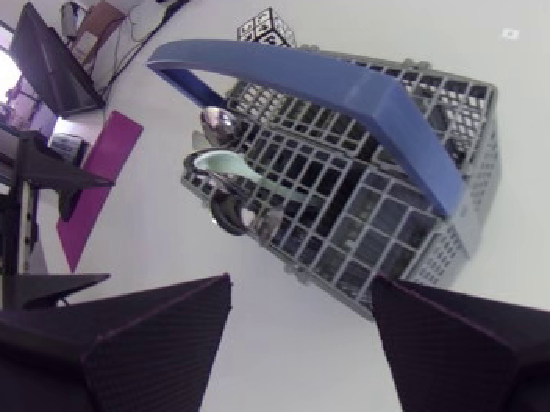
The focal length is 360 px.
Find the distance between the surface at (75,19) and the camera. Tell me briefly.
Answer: 106.3 centimeters or so.
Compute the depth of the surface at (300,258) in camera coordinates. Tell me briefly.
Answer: Roughly 20.8 centimeters.
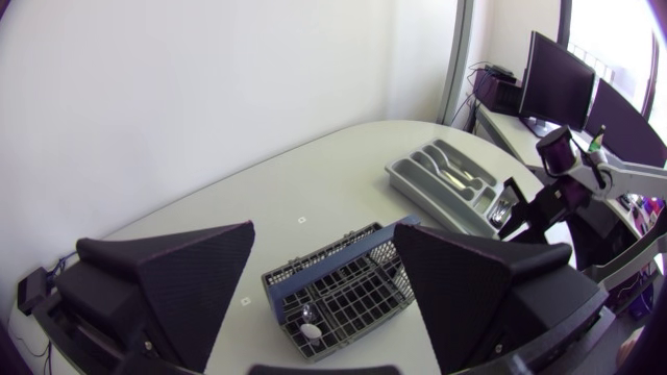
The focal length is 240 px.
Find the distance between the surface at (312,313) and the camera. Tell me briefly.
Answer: 26.6 centimeters or so.
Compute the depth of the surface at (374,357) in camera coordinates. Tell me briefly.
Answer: Roughly 30.5 centimeters.
